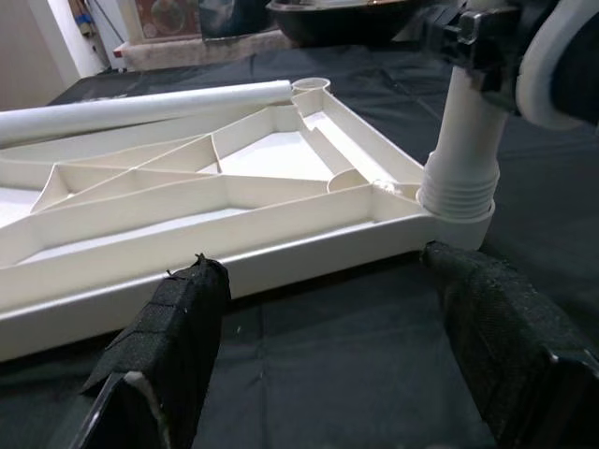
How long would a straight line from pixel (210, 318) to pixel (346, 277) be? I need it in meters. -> 0.165 meters
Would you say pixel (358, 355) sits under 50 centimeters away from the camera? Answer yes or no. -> Yes
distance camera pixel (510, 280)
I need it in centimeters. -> 7.4 centimeters
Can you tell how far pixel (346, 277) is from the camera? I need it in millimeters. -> 245 millimeters
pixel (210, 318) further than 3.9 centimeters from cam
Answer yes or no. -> Yes
